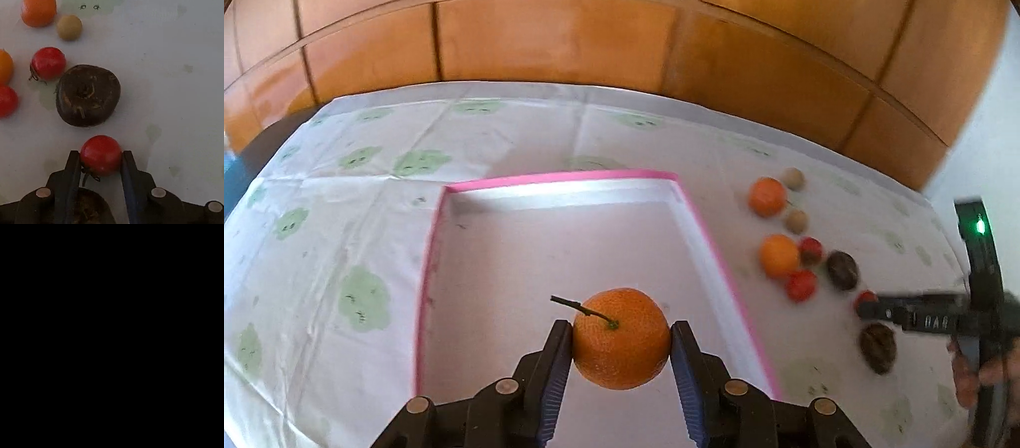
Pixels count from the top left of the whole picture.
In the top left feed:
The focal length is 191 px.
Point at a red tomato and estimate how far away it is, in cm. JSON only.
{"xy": [101, 154], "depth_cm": 10.6}
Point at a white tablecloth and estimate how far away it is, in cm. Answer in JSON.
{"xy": [213, 44], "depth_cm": 14.2}
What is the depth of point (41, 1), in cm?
14.9
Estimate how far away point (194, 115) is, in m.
0.12
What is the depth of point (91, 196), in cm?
10.3
